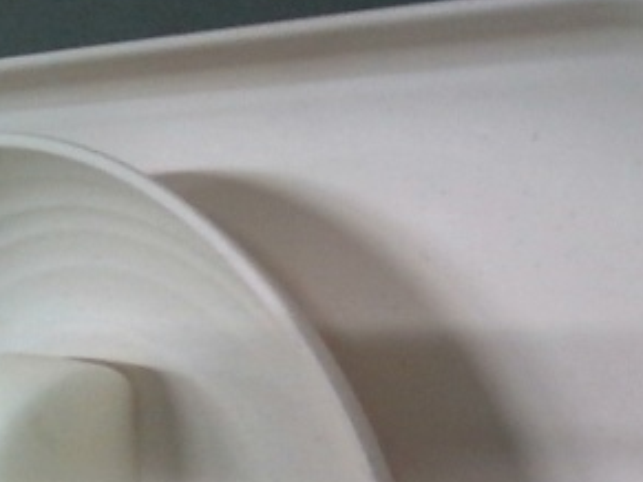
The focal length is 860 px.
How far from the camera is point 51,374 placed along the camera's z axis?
0.573 ft

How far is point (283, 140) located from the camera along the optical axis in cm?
18.9

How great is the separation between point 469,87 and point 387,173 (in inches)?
0.92

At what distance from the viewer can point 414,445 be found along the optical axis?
169 millimetres

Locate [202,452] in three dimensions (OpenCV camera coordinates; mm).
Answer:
(-25, 44, 181)

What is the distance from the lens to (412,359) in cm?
16.9

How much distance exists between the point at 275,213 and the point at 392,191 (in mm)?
29

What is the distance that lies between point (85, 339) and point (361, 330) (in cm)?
6.1

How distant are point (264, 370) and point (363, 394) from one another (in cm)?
2.1

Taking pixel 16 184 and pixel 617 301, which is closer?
pixel 617 301

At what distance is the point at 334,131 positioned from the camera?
182 mm

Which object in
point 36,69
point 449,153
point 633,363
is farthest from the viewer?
point 36,69

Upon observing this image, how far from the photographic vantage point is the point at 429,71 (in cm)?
17.0

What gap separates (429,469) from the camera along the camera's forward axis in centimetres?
16.6

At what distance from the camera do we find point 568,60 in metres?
0.155

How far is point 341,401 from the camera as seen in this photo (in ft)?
0.495

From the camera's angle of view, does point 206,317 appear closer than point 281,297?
No

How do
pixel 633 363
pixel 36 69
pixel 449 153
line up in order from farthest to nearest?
pixel 36 69 → pixel 449 153 → pixel 633 363

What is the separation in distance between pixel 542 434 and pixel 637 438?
18mm

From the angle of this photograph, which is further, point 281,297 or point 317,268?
point 317,268

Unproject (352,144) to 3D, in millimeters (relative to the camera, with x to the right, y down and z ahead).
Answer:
(7, -19, 179)

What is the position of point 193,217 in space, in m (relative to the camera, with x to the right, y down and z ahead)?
(-0.022, -0.004, 0.157)
